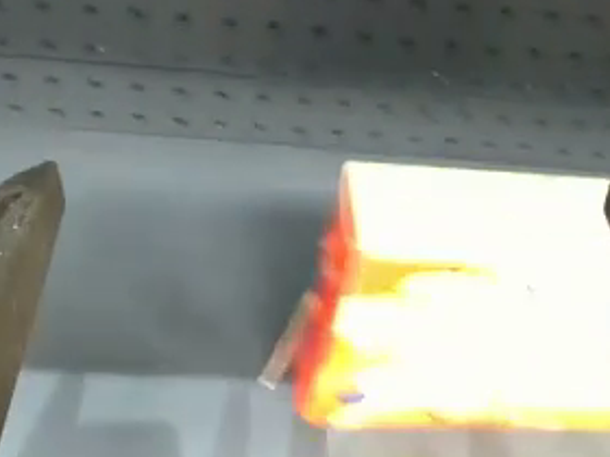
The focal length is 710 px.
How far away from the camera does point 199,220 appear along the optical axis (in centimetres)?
38.5

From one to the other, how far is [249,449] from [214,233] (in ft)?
0.387

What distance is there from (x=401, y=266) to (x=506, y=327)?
5.8cm

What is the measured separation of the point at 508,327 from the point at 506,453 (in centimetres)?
9.3

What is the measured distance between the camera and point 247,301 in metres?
0.358

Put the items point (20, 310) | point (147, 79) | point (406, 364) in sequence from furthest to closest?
1. point (147, 79)
2. point (406, 364)
3. point (20, 310)

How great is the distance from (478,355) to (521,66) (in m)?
0.183

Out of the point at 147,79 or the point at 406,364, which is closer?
the point at 406,364

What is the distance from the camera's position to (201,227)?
0.382m

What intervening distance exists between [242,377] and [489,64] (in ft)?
0.687

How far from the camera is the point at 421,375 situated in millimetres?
288

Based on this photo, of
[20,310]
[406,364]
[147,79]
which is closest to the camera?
[20,310]

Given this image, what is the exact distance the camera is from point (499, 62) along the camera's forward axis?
385 millimetres

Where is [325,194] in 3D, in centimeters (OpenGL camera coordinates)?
(1.2, 1.9, -40.7)

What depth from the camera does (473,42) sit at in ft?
1.231

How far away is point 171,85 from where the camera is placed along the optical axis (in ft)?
1.289

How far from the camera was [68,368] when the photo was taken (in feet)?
1.068

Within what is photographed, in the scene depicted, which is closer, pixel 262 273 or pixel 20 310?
pixel 20 310

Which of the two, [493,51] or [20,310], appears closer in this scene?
[20,310]

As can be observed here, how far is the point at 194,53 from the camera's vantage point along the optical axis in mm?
377

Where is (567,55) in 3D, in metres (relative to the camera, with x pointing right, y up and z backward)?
(0.140, 0.093, -0.383)

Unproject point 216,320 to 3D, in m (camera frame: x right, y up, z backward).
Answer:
(-0.043, -0.045, -0.349)

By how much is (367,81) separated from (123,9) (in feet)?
0.441
